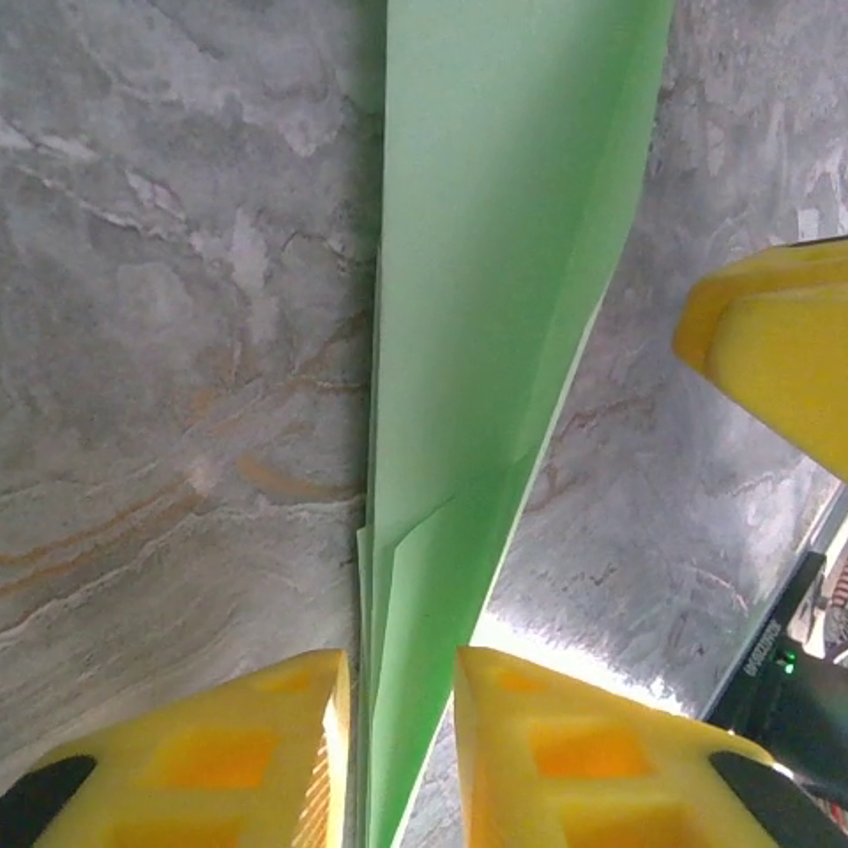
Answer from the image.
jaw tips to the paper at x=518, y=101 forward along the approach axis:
60 mm
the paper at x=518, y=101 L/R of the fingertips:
right
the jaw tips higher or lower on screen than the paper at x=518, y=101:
lower
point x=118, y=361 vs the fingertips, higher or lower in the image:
higher
